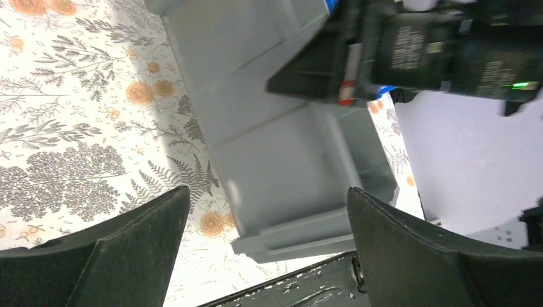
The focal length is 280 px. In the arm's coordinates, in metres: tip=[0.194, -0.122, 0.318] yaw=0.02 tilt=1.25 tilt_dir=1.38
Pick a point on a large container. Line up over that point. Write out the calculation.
Large container: pixel (296, 150)
Where the gripper would land: (157, 226)
Error right in the image: about 0.066 m
Error up in the image: about 0.054 m
Image right, in the arm's axes = (cos(yaw), sin(yaw)) = (cos(0.02), sin(0.02)) = (1.000, 0.020)
Image up, in the arm's axes = (-sin(yaw), cos(yaw)) = (-0.020, 1.000)
Move = error right * image right + error up * image up = 0.066 * (1.000, 0.020) + 0.054 * (-0.020, 1.000) = (0.065, 0.055) m
Target = tip + move = (0.194, -0.122) + (0.065, 0.055) = (0.259, -0.067) m
Distance to move = sqrt(0.065^2 + 0.055^2) = 0.085 m
Lined up already (within 0.02 m)? 0.085 >= 0.02, so no
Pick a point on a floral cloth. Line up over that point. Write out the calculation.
Floral cloth: pixel (102, 145)
Where the gripper would land: (157, 226)
Error right in the image: about -0.088 m
Error up in the image: about 0.108 m
Image right, in the arm's axes = (cos(yaw), sin(yaw)) = (cos(0.02), sin(0.02)) = (1.000, 0.020)
Image up, in the arm's axes = (-sin(yaw), cos(yaw)) = (-0.020, 1.000)
Move = error right * image right + error up * image up = -0.088 * (1.000, 0.020) + 0.108 * (-0.020, 1.000) = (-0.090, 0.106) m
Target = tip + move = (0.194, -0.122) + (-0.090, 0.106) = (0.104, -0.016) m
Distance to move = sqrt((-0.090)^2 + 0.106^2) = 0.139 m
Lined up already (within 0.02 m)? 0.139 >= 0.02, so no
